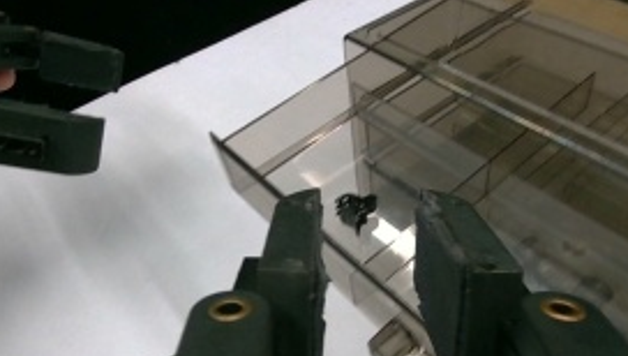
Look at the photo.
Who is nearer to the camera, pixel <271, 130> or pixel <529, 338>? Return JSON.
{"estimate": "pixel <529, 338>"}
Could you figure out which of pixel <176, 128> and pixel <202, 188> is farther away? Return JSON.
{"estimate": "pixel <176, 128>"}
please estimate depth for pixel <132, 294>
(in m) Round it. Return JSON.
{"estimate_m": 0.26}
What depth does the camera see pixel <610, 292> at? (in m) Round it. Return JSON.
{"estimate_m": 0.16}
How far away does pixel <449, 100> sit from the point where this was shot? (in m) Round it. Return JSON.
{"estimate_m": 0.19}
How far is pixel <176, 128> away from pixel <449, 100>? (in m) Round it. Return JSON.
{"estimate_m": 0.23}
